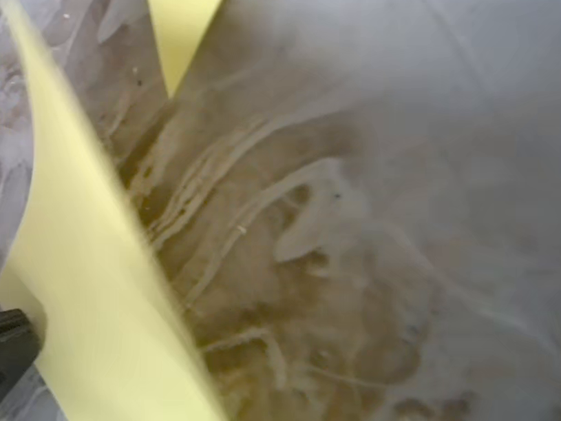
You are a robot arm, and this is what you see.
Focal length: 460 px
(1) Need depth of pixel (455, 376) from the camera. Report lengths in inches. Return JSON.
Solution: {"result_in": 4.8}
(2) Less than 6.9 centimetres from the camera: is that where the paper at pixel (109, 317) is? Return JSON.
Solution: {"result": false}
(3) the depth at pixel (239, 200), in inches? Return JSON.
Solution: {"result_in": 5.4}
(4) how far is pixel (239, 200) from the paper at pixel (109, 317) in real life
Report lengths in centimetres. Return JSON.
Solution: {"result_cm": 6.6}
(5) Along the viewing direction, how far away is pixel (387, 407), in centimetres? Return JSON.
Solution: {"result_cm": 12.8}
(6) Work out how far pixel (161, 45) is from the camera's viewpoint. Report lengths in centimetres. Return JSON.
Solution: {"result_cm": 12.8}
